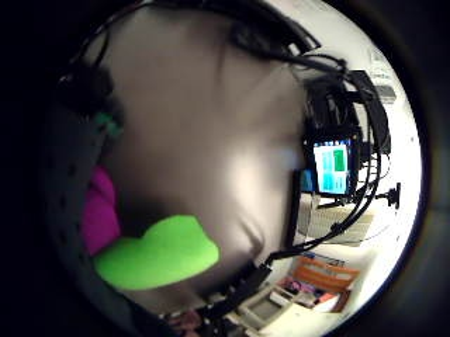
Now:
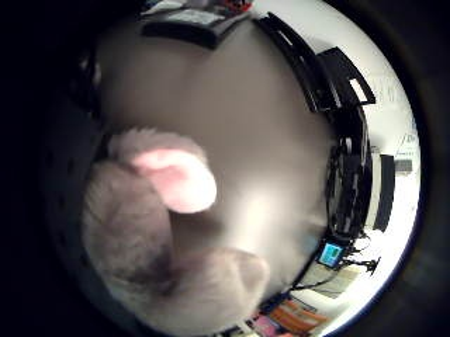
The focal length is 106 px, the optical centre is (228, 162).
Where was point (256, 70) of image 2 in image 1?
out of view
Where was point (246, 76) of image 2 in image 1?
out of view
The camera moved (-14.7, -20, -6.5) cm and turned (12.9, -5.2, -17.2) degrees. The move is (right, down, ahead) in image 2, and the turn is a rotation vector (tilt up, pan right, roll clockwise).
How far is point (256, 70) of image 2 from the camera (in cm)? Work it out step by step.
In image 1: out of view, so can't triangulate
Depth ≈ 11.4 cm
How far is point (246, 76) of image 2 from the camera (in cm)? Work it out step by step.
In image 1: out of view, so can't triangulate
Depth ≈ 10.5 cm
